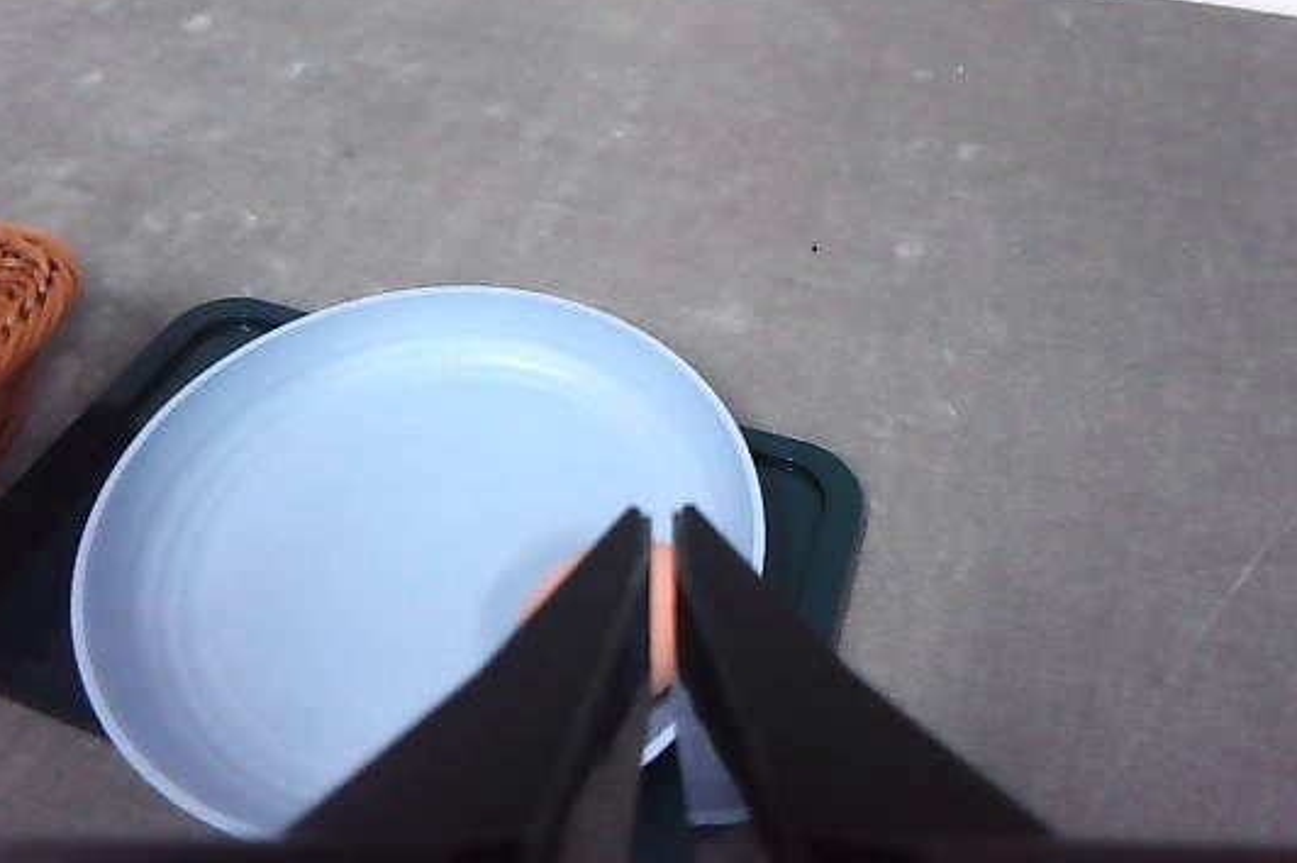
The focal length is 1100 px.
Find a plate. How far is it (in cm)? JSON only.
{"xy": [320, 539], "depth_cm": 35.3}
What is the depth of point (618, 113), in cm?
55.8
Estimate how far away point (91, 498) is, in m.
0.37
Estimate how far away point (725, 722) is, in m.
0.08
